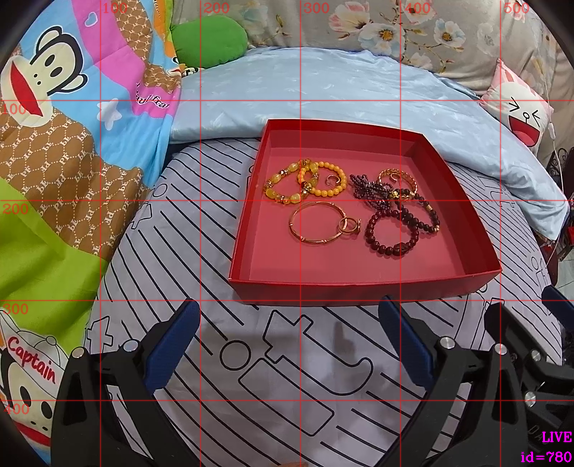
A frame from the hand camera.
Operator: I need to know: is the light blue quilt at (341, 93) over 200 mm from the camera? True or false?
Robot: true
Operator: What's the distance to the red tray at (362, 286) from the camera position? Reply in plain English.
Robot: In this image, the depth of the red tray at (362, 286) is roughly 136 mm.
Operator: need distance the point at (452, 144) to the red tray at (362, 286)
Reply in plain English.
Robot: The point at (452, 144) and the red tray at (362, 286) are 350 mm apart.
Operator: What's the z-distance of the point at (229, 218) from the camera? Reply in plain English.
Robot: Looking through the camera, the point at (229, 218) is about 236 mm away.
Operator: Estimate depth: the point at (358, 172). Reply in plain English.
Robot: Seen from the camera, the point at (358, 172) lies at a depth of 278 mm.
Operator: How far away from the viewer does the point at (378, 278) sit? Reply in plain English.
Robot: Seen from the camera, the point at (378, 278) lies at a depth of 189 mm.
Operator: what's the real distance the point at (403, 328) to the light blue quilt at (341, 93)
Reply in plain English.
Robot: Straight-line distance, the point at (403, 328) to the light blue quilt at (341, 93): 452 mm.
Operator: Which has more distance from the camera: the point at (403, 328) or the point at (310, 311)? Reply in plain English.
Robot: Of the pair the point at (310, 311) and the point at (403, 328), the one farther out is the point at (310, 311).
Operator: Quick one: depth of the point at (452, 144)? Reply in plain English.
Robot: The range from the camera to the point at (452, 144) is 289 mm.
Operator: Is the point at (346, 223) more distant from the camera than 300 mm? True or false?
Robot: false
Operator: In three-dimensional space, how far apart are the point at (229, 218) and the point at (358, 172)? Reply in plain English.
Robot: From the point at (229, 218) to the point at (358, 172) it is 177 mm.
